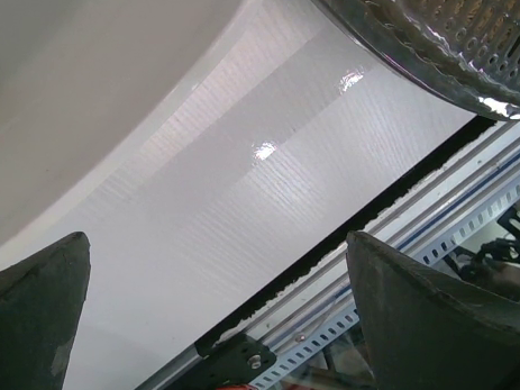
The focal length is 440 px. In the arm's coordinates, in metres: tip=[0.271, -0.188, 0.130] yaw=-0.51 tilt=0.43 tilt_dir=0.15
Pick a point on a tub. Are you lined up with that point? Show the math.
Tub: at (108, 53)
Going straight down, the gripper lands at: (145, 105)
Offset right in the image ≈ -0.017 m
Offset up in the image ≈ 0.039 m
Image right, in the arm's axes = (cos(yaw), sin(yaw)) = (cos(-0.51), sin(-0.51)) = (0.873, -0.488)
Image up, in the arm's axes = (-sin(yaw), cos(yaw)) = (0.488, 0.873)
Move = offset right * image right + offset up * image up = -0.017 * (0.873, -0.488) + 0.039 * (0.488, 0.873) = (0.004, 0.042) m
Target = tip + move = (0.271, -0.188) + (0.004, 0.042) = (0.275, -0.146) m
Distance to move = sqrt(0.004^2 + 0.042^2) = 0.042 m
Lined up (within 0.02 m)? 0.042 >= 0.02, so no
